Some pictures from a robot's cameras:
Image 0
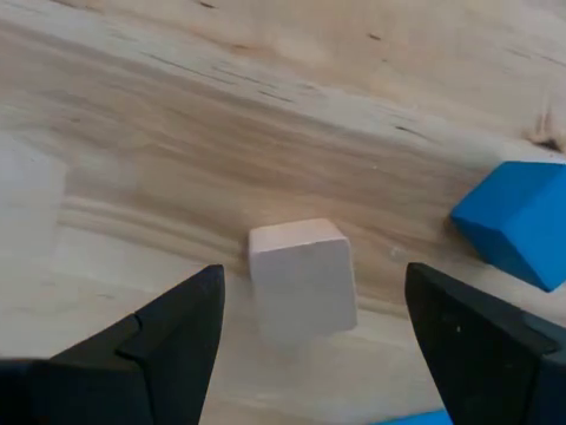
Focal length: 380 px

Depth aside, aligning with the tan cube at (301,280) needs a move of 0.5 centimeters to the left and 0.5 centimeters down.
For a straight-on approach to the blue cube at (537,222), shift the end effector 6.7 centimeters to the right and 1.2 centimeters up.
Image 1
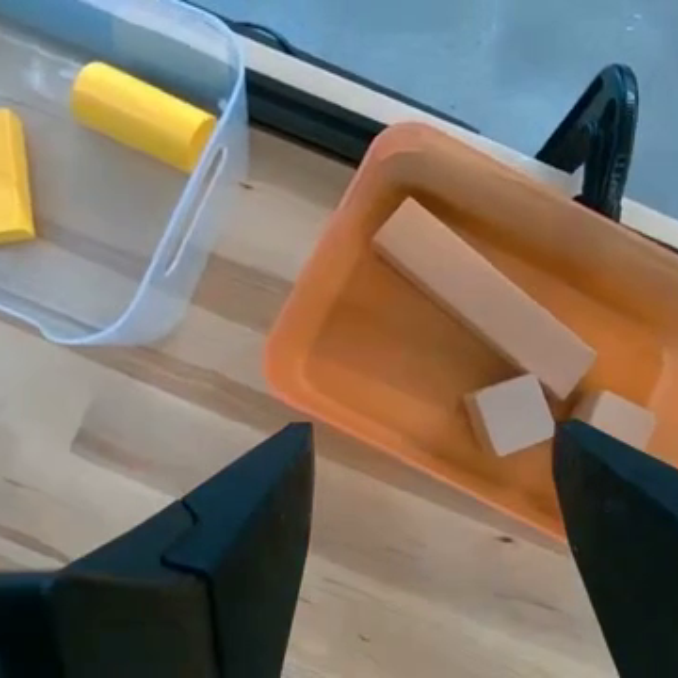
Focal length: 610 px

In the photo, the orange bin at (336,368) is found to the left of the gripper.
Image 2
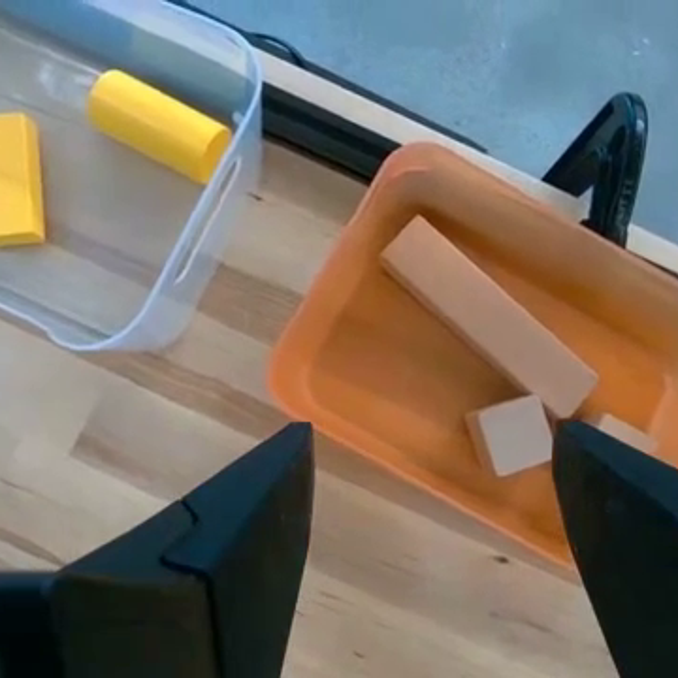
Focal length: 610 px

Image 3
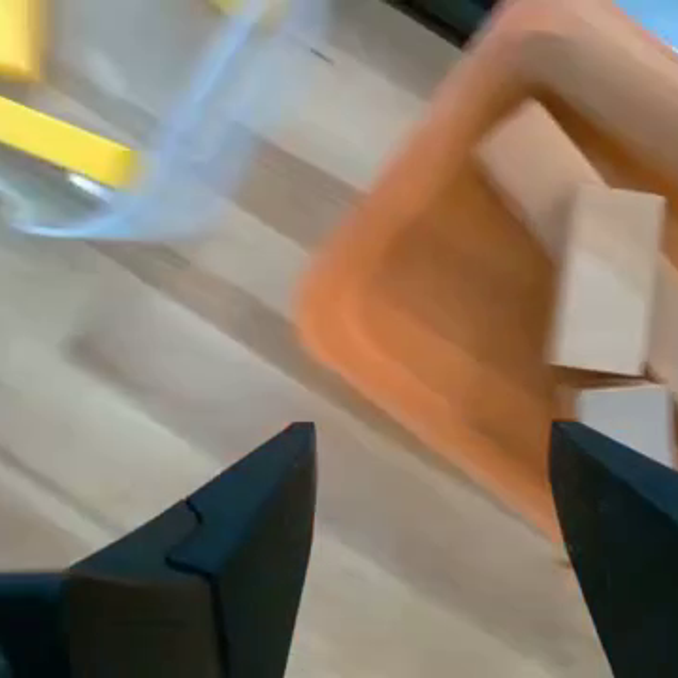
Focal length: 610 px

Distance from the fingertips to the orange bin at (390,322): 13.1 centimeters.
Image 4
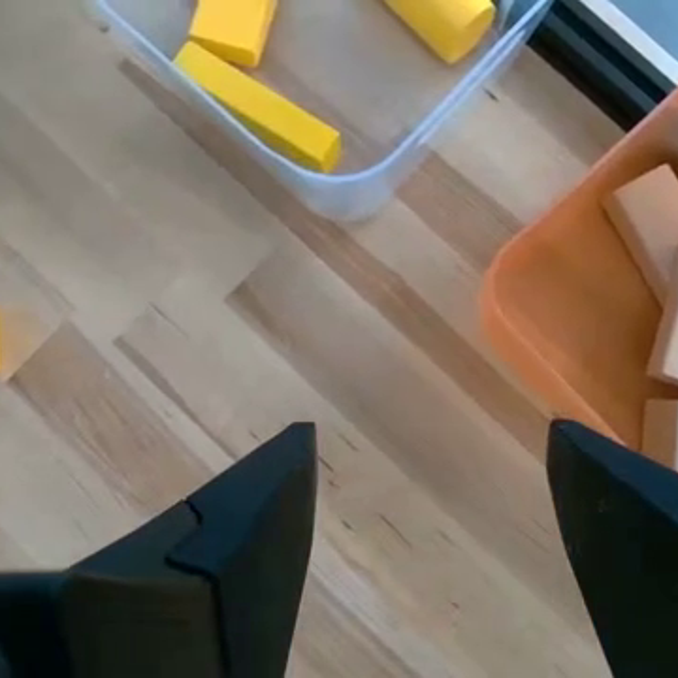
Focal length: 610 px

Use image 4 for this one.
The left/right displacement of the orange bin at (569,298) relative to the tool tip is 7.4 centimeters to the right.
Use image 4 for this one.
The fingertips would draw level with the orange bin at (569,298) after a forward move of 17.2 centimeters.
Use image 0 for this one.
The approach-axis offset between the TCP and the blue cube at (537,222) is 1.3 centimeters.
